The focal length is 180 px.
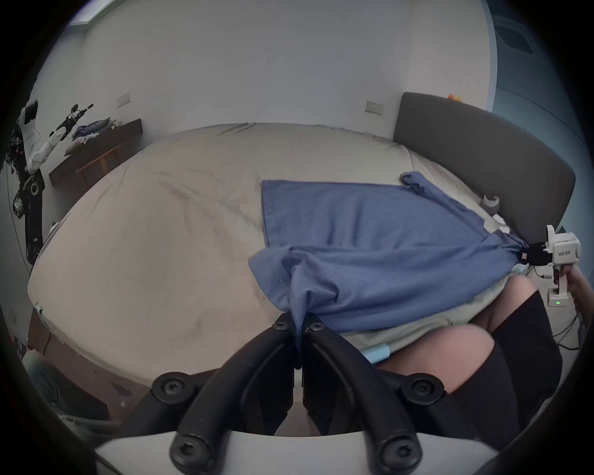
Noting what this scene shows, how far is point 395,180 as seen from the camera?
0.50 m

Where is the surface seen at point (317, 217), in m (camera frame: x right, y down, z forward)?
(0.035, -0.036, 0.298)

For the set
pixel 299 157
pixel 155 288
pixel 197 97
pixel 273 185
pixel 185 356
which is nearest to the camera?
pixel 185 356

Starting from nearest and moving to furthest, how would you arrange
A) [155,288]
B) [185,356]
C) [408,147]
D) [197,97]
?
[185,356], [155,288], [197,97], [408,147]

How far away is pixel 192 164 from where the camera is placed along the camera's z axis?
1.632 ft

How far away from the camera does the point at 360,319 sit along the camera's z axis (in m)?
0.15

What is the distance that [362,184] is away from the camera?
1.429 ft

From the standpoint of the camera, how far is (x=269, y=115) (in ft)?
3.71

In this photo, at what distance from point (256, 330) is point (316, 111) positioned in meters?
1.48

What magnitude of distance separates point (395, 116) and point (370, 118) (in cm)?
27.3

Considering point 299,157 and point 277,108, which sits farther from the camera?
point 277,108

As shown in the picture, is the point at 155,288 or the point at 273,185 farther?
the point at 273,185

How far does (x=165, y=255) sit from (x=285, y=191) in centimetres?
26.7

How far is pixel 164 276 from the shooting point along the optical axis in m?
0.20

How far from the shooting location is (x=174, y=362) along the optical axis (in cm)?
12.8

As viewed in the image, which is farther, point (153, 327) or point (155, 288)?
point (155, 288)

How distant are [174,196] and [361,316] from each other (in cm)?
43.7

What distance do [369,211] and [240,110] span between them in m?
1.31

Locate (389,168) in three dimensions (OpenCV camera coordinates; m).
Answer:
(0.362, -0.276, 0.597)

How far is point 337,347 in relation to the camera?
0.223 feet

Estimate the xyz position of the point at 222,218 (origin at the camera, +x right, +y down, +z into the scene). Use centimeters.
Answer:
(-13.3, -3.6, 29.6)

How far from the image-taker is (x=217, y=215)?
0.30 m

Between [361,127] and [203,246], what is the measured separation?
5.128 ft
